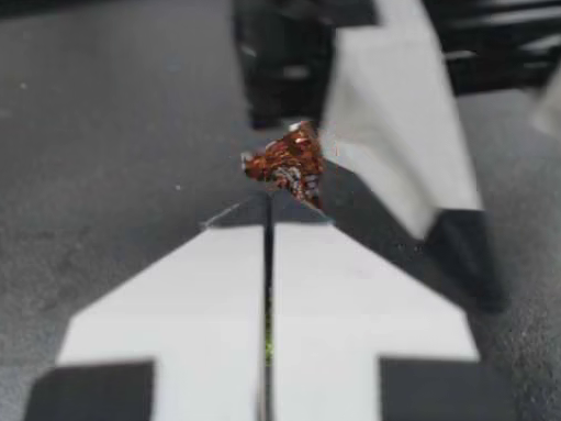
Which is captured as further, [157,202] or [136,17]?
[136,17]

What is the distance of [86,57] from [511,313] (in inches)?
14.01

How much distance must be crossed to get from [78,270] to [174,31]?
213 mm

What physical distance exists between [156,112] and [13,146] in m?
0.102

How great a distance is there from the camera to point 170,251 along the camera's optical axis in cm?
39.7

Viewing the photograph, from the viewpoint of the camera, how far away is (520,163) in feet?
1.292

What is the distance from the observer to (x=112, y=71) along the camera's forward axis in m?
0.507

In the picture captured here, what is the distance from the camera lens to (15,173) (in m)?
0.459

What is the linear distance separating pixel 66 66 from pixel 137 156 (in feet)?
0.403

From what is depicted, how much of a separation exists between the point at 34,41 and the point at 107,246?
229 millimetres

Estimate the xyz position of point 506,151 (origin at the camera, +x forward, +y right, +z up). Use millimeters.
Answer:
(401, 128, 34)

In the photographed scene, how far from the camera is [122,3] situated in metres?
0.558

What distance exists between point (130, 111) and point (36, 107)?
7.5cm

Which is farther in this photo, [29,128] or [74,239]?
[29,128]

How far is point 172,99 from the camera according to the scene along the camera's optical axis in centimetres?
47.6

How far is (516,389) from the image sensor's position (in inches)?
12.49

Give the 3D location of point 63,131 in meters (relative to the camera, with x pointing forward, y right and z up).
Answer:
(0.476, -0.149, 0.054)

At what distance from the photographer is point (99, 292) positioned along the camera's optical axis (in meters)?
0.387

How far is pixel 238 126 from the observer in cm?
45.0

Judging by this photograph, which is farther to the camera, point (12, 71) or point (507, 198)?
point (12, 71)

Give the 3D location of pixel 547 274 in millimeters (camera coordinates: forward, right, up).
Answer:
(349, 132, -32)
